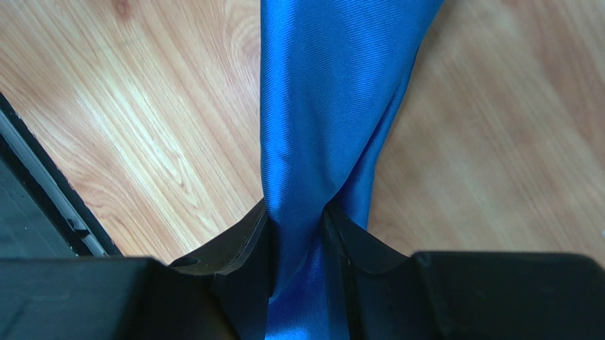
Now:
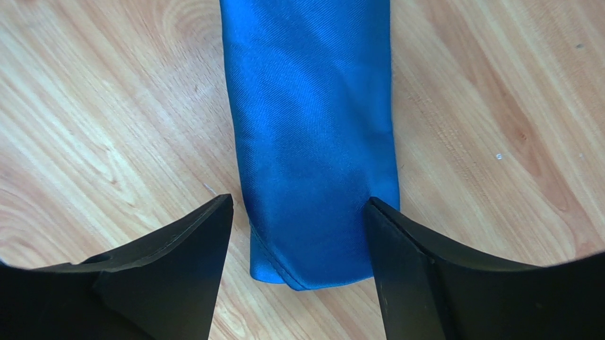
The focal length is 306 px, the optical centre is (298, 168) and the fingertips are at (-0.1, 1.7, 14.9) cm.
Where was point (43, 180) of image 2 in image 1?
[131, 174]
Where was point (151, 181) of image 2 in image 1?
[212, 189]
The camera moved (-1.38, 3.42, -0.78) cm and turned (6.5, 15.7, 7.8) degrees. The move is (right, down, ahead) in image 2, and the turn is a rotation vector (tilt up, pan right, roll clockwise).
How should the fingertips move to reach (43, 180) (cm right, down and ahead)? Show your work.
Match in image 1: (131, 174)
Lens distortion: small
Without the rotation = (131, 174) rotated by (-6.5, -15.7, -7.8) degrees = (1, 249)
Disparity in y = 249 - 180 = 69 px
Pixels from centre = 249 - 168 = 81 px
Depth = (focal length · move down - pixels from centre · move ahead) / disparity = (306 · 3.42 - 81 · (-0.78)) / 69 = (1046.52 - (-63.18)) / 69 = 1109.7 / 69 = 16.1 cm
Right of the camera ≈ -13.6 cm
Down from the camera ≈ 0.6 cm
From the fingertips = (right, down, depth) - fingertips = (-13.6, 0.6, 16.1) - (-0.1, 1.7, 14.9) = (-13.5, -1.1, 1.2) cm
Is that point where the fingertips would close? no
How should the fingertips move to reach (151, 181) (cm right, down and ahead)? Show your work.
Match in image 1: (212, 189)
Lens distortion: small
Without the rotation = (212, 189) rotated by (-6.5, -15.7, -7.8) degrees = (116, 249)
Disparity in y = 249 - 181 = 68 px
Pixels from centre = 249 - 168 = 81 px
Depth = (focal length · move down - pixels from centre · move ahead) / disparity = (306 · 3.42 - 81 · (-0.78)) / 68 = (1046.52 - (-63.18)) / 68 = 1109.7 / 68 = 16.3 cm
Right of the camera = (x - centre x) · depth / focal length = (151 - 298) · 16.3 / 306 = -7.8 cm
Down from the camera = (y - centre y) · depth / focal length = (181 - 168) · 16.3 / 306 = 0.7 cm
From the fingertips = (right, down, depth) - fingertips = (-7.8, 0.7, 16.3) - (-0.1, 1.7, 14.9) = (-7.7, -1.0, 1.4) cm
Is that point where the fingertips would close? no
